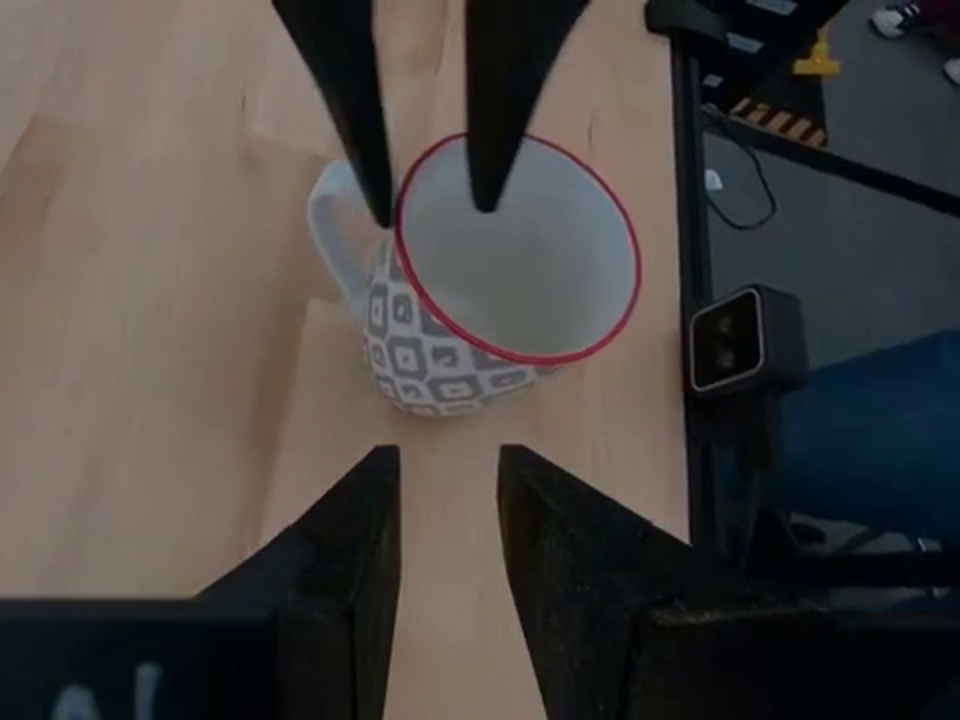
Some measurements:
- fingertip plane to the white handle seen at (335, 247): 0.151 m
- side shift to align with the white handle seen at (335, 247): left 0.035 m
